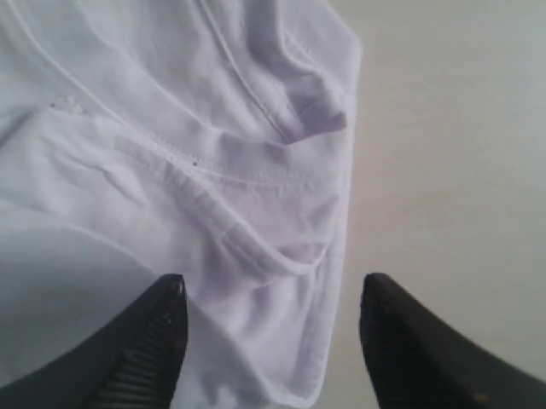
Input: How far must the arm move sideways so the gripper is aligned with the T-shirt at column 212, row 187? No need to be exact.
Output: 1 in to the left
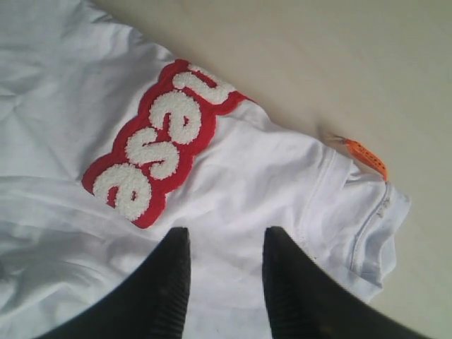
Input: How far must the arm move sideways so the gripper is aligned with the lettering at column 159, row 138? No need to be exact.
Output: 2 in to the left
